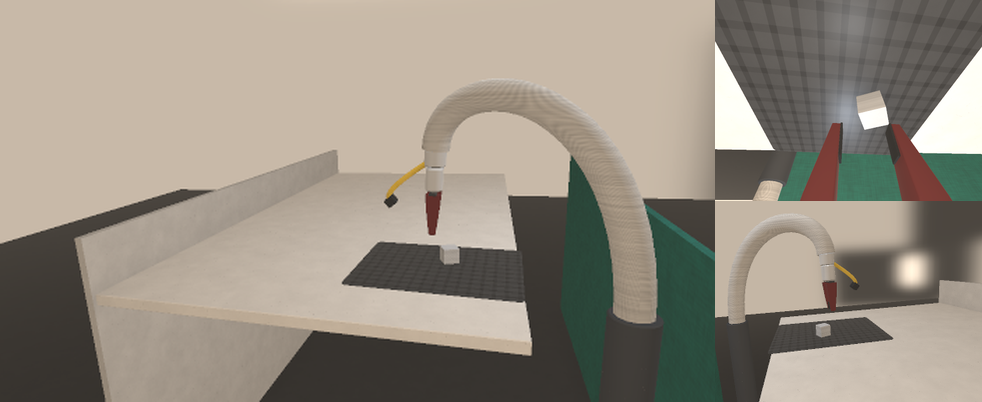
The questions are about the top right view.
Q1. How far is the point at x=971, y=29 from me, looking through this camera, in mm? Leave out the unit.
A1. 145

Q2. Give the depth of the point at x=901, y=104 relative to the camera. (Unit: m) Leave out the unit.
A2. 0.220

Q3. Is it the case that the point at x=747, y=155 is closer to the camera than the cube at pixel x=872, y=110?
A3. no

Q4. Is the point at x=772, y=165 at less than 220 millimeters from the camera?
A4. no

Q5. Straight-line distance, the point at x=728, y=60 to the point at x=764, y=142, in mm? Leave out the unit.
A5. 203

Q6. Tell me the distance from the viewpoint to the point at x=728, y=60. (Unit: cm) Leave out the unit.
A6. 16.4

